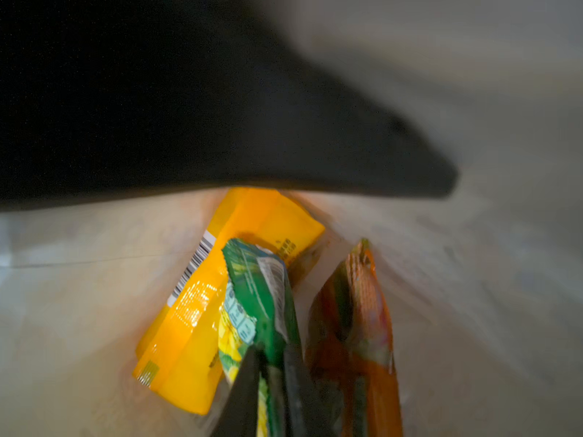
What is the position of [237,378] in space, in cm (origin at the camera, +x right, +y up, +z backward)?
(-1.7, -4.5, -7.3)

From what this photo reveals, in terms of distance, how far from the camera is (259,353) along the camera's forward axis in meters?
0.09

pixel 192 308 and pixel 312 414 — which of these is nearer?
pixel 312 414

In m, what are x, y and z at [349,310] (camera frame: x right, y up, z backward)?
(0.024, -0.036, -0.105)

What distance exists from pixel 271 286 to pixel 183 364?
0.285 feet

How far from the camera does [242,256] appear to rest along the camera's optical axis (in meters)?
0.11

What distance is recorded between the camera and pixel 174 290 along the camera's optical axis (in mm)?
150

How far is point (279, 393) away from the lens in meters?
0.08

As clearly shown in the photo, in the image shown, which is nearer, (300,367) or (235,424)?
(235,424)

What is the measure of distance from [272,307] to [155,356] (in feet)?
0.33

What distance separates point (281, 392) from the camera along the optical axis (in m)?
0.08

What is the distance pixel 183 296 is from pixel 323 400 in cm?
9.7

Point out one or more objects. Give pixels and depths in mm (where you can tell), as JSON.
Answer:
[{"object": "bag", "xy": [59, 302]}, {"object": "yellow packet", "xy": [199, 302], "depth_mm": 146}, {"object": "green packet", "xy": [259, 288], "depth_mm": 103}, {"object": "orange packet", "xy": [354, 321], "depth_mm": 101}]

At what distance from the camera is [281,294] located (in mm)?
106

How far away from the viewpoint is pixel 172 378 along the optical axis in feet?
0.46

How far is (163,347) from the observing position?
0.472 feet

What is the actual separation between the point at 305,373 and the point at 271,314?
2.4cm

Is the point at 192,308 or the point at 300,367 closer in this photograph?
the point at 300,367
